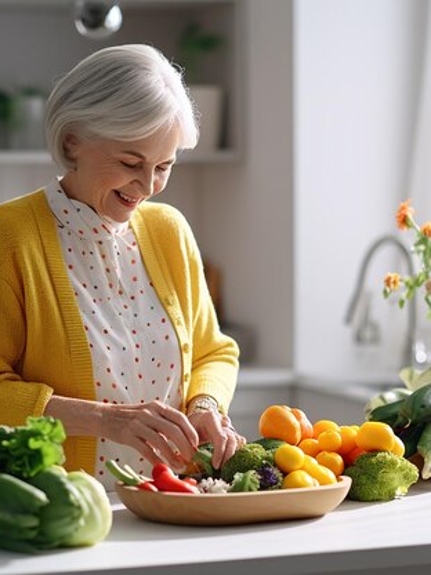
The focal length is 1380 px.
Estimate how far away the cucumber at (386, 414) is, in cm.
254.5
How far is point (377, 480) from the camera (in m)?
2.254
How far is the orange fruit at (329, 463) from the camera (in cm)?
225.8
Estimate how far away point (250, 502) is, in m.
2.055
